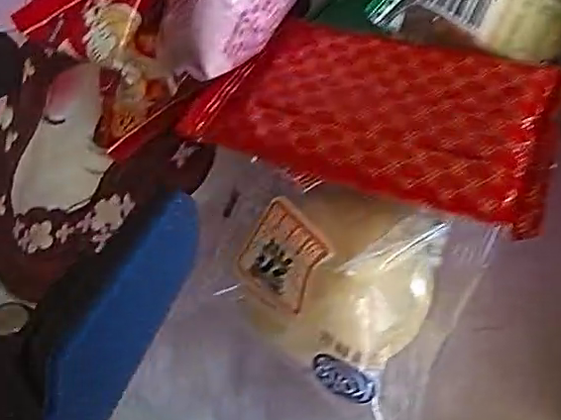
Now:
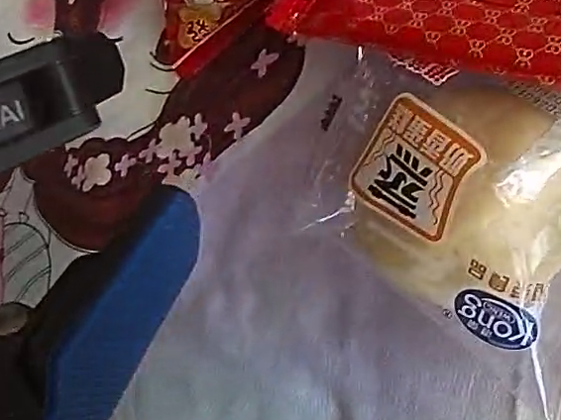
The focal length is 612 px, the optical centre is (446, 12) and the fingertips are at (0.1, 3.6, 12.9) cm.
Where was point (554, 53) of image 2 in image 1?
[393, 173]
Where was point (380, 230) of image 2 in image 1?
[258, 303]
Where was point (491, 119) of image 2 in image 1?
[350, 220]
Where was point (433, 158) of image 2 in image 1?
[294, 251]
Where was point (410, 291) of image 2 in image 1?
[282, 353]
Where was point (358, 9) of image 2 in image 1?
[249, 124]
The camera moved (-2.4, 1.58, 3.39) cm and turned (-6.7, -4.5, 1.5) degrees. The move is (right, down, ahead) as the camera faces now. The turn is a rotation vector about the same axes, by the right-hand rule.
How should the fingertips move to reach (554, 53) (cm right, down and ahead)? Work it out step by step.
Match in image 1: (393, 173)
Lens distortion: small
Without the rotation = (393, 173) rotated by (6.7, 4.5, -1.5) degrees = (445, 99)
Parallax in x = 445 - 554 = -109 px
Pixels from centre = 445 - 446 = -1 px
Depth = (focal length × move right - pixels from centre × move ahead) / parallax = (612 × (-2.4) - (-1) × 3.39) / (-109) = (-1468.8 - (-3.39)) / (-109) = -1465.41 / (-109) = 13.4 cm
Right of the camera = (x - centre x) × depth / focal length = (554 - 446) × 13.4 / 612 = 2.4 cm
Down from the camera = (y - centre y) × depth / focal length = (53 - 12) × 13.4 / 612 = 0.9 cm
From the fingertips = (right, down, depth) - fingertips = (2.4, 0.9, 13.4) - (0.1, 3.6, 12.9) = (2.3, -2.7, 0.5) cm
Between the fingers? no
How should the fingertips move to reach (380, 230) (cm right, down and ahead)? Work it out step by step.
Match in image 1: (258, 303)
Lens distortion: too large to triangulate
Estimated depth ≈ 13.0 cm
Right of the camera ≈ -1.5 cm
Down from the camera ≈ 4.9 cm
From the fingertips = (right, down, depth) - fingertips = (-1.5, 4.9, 13.0) - (0.1, 3.6, 12.9) = (-1.6, 1.3, 0.1) cm
Between the fingers? maybe
